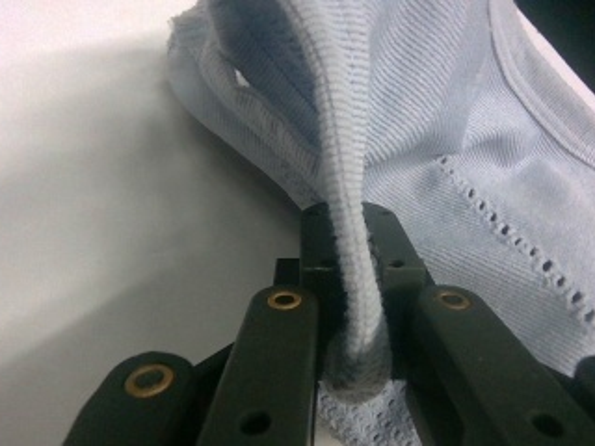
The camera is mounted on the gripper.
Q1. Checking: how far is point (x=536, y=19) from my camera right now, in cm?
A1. The camera is 36.0cm from point (x=536, y=19).

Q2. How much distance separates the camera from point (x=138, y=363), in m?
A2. Somewhere near 0.062m.

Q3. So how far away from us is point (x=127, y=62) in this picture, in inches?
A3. 5.5in from the camera.

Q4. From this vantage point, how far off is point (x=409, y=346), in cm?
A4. Depth: 7.8cm.

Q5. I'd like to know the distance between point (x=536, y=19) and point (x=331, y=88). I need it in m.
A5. Around 0.387m.

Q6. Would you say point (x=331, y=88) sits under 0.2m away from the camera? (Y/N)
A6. Y.

